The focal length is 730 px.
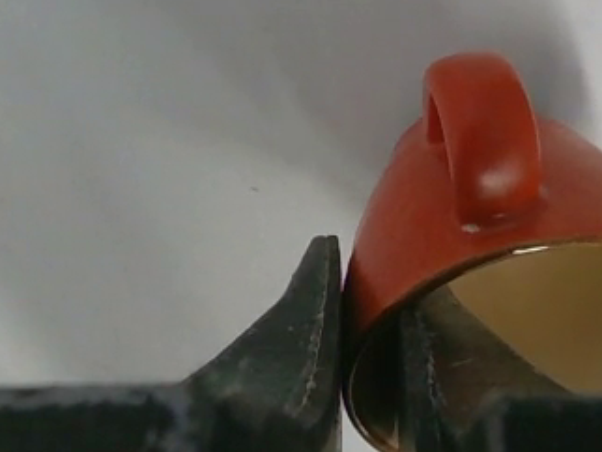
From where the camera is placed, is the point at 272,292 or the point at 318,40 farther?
the point at 272,292

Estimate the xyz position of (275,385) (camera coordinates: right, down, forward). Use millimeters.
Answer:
(-2, 17, 78)

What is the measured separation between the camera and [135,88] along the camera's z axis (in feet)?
0.53

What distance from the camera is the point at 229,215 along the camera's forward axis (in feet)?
0.58

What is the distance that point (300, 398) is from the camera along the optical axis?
0.07 meters

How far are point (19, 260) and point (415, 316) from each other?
0.12 metres

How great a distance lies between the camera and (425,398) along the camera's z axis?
0.07 metres

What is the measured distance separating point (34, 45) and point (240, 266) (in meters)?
0.07

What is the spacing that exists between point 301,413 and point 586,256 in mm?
93

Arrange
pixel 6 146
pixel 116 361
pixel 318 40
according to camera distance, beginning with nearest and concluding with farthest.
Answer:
pixel 318 40 → pixel 6 146 → pixel 116 361

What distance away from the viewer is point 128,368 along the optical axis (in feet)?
0.68

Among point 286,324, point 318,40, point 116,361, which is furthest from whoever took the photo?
point 116,361

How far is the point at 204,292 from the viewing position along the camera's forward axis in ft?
0.62

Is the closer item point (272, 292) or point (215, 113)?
point (215, 113)

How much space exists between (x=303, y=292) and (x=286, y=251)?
0.07 metres

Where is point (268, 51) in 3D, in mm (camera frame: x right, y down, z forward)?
(-7, -37, 154)

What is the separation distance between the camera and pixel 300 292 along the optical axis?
0.370 ft

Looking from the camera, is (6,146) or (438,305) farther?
(6,146)

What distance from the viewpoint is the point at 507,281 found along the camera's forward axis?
15.5 centimetres

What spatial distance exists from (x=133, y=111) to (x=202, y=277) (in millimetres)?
46

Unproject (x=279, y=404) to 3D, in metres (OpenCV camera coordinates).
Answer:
(-0.002, 0.017, 0.072)

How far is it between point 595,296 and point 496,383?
0.243 feet

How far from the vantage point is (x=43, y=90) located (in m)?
0.17
